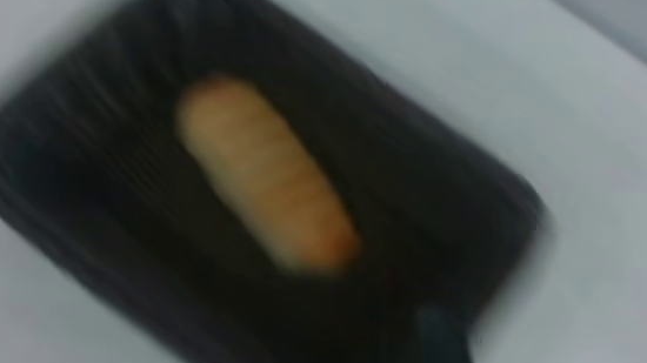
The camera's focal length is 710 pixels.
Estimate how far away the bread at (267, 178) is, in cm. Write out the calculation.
Real size ≈ 15.5 cm
Edge pixels: (198, 85), (337, 273)
Size in pixels = √((337 - 198)² + (273 - 85)²) = 234 px
Depth = focal length × real size / size in pixels = 710 × 15.5 / 234 = 47.0 cm
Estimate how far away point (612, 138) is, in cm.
53.6
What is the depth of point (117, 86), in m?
0.459
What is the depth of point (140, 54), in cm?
46.3
